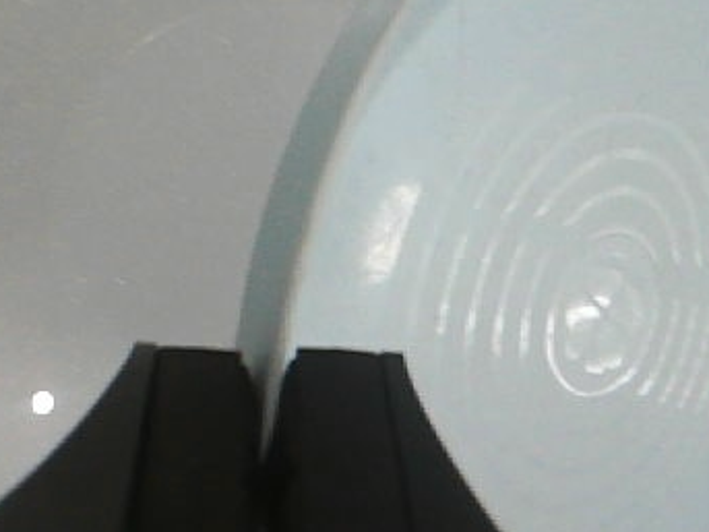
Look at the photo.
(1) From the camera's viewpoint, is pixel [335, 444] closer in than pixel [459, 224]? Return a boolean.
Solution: True
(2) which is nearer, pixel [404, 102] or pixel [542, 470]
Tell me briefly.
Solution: Closer: pixel [404, 102]
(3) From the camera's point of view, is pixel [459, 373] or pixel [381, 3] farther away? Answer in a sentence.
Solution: Pixel [459, 373] sits farther back.
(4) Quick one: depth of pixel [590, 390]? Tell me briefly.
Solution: 183mm.
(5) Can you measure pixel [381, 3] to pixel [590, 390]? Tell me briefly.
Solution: Approximately 84mm.
